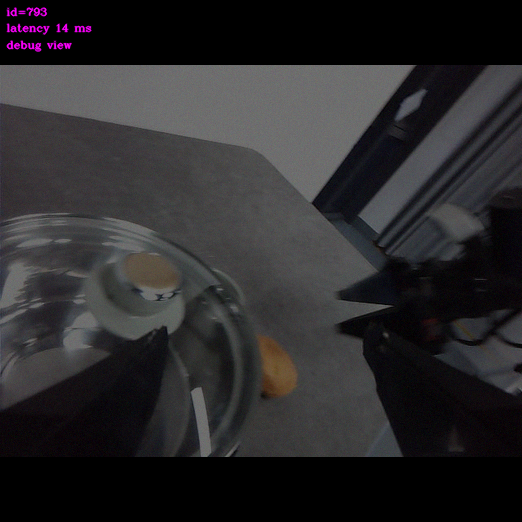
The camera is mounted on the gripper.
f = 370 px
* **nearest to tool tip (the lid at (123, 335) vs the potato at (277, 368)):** lid
